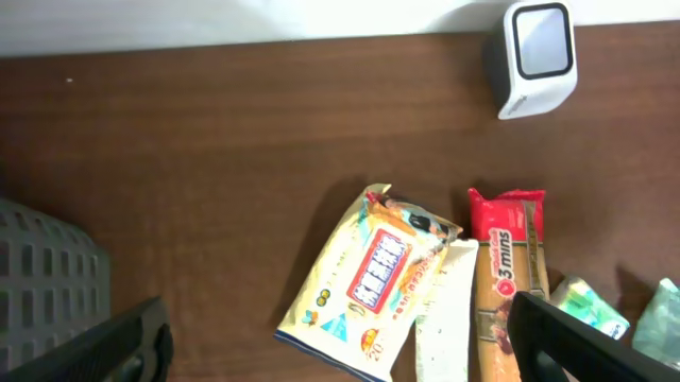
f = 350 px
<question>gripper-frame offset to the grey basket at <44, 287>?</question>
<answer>245 millimetres to the left / 122 millimetres down / 147 millimetres forward</answer>
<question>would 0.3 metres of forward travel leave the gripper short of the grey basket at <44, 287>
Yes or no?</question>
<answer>no</answer>
